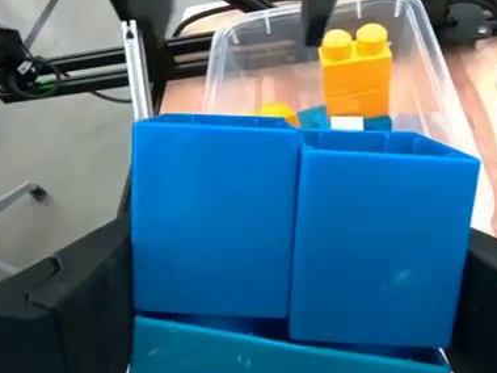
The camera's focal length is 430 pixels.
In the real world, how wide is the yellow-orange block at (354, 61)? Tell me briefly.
From the image, the width of the yellow-orange block at (354, 61) is estimated at 64 millimeters.
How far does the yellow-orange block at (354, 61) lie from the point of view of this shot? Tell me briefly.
In camera coordinates, the yellow-orange block at (354, 61) has a depth of 396 millimeters.
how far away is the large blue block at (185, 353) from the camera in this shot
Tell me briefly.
The large blue block at (185, 353) lies at roughly 81 millimeters from the camera.
